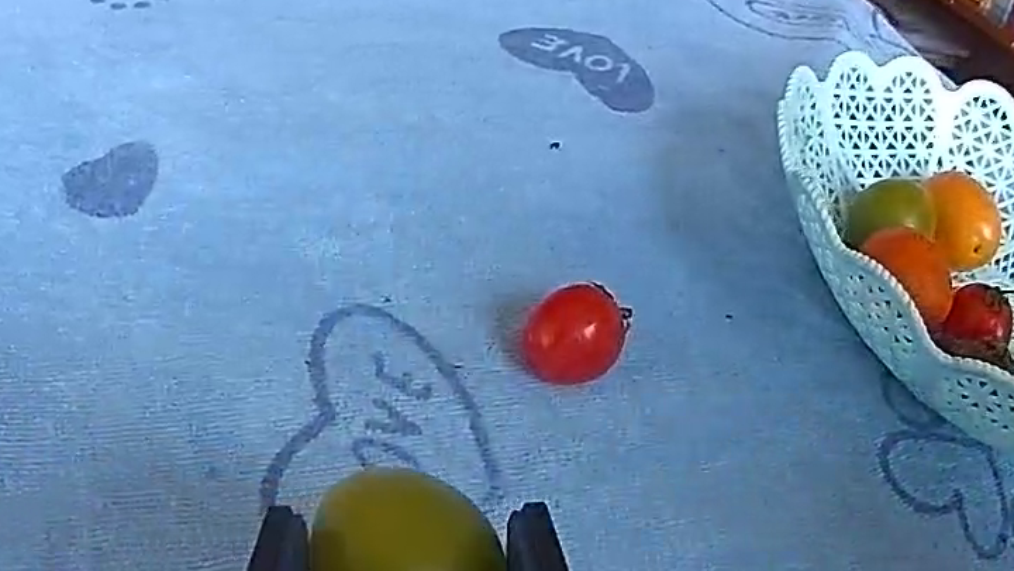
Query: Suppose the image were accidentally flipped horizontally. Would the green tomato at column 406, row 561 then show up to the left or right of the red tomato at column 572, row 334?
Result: Right
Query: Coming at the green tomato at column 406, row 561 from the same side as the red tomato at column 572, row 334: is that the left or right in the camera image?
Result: Right
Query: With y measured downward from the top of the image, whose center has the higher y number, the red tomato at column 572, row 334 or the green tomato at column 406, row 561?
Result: The green tomato
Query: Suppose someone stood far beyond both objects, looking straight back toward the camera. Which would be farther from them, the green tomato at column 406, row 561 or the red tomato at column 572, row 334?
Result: The green tomato
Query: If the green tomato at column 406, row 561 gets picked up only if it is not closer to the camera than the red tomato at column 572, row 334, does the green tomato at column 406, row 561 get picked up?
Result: No
